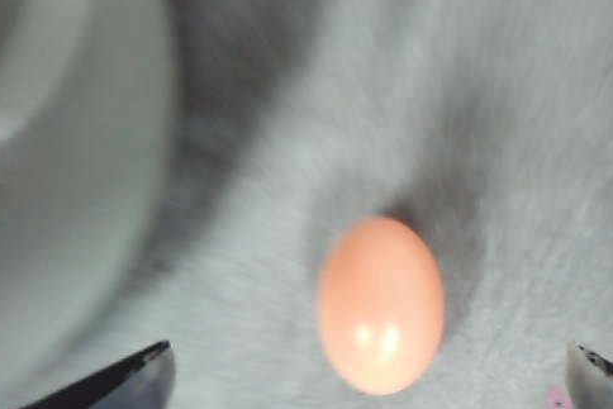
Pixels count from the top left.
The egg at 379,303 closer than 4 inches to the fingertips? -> Yes
